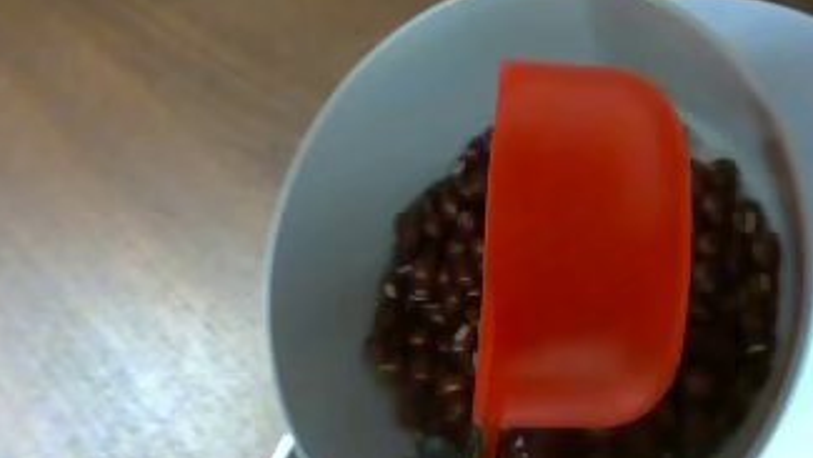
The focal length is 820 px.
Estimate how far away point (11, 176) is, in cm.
40.9
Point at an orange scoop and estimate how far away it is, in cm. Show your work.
Position in the image: (586, 211)
Edge pixels: (575, 427), (600, 67)
Size in pixels = sqrt((600 - 575)**2 + (427 - 67)**2) = 361 px
True size ~ 5.2 cm
Distance = focal length * true size / size in pixels = 820 * 5.2 / 361 = 11.8 cm
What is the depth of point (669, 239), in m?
0.113
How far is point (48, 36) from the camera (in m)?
0.421
